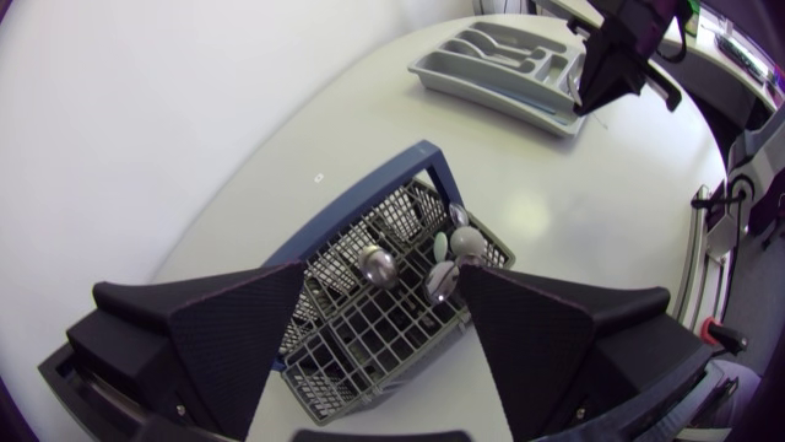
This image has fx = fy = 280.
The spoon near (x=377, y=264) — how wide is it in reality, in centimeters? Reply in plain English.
The physical width of the spoon near (x=377, y=264) comes out to 2.7 centimeters.
